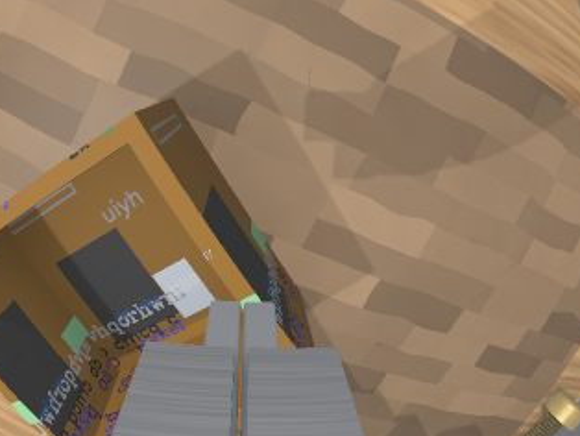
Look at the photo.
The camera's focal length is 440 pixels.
In this image, the depth of the bolt at (542, 433) is roughly 29 centimeters.
The z-distance from the camera to the spot at (85, 205) is 21 centimeters.
The range from the camera to the spot at (61, 292) is 23 centimeters.
In this photo, of the spot at (477, 423) and the bin at (104, 276), the more distant one is the spot at (477, 423).
The distance between the lens and the spot at (481, 30) is 21 centimeters.
From where the picture was taken, the spot at (477, 143) is about 23 centimeters away.
The spot at (213, 130) lies at roughly 21 centimeters from the camera.
